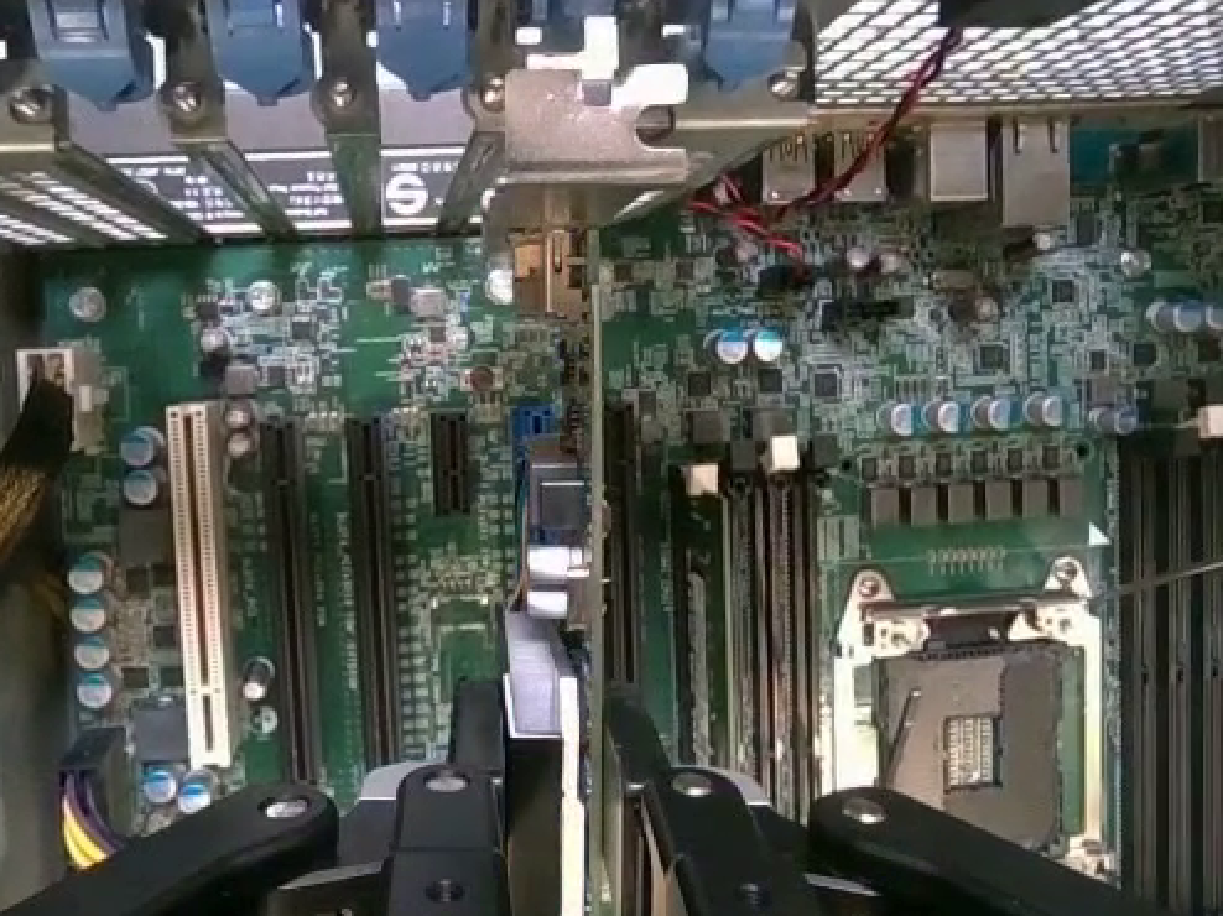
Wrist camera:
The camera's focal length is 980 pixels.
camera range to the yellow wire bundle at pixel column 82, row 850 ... 20.6 centimetres
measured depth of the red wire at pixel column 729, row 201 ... 23.3 centimetres
